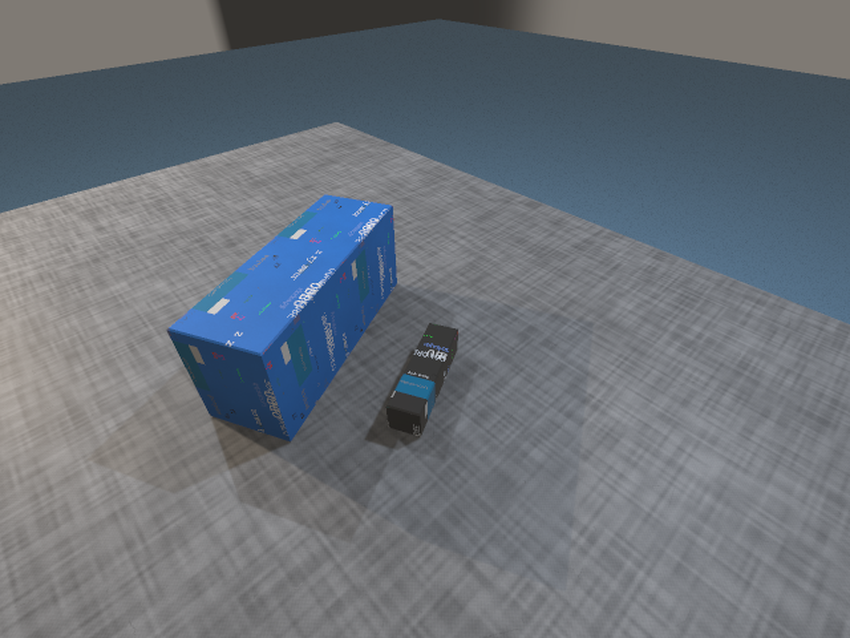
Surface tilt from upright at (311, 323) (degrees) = 0
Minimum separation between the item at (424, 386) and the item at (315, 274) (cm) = 4.3
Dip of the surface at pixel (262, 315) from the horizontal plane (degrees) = 0
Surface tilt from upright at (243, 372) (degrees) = 0
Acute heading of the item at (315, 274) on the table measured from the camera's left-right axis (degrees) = 71
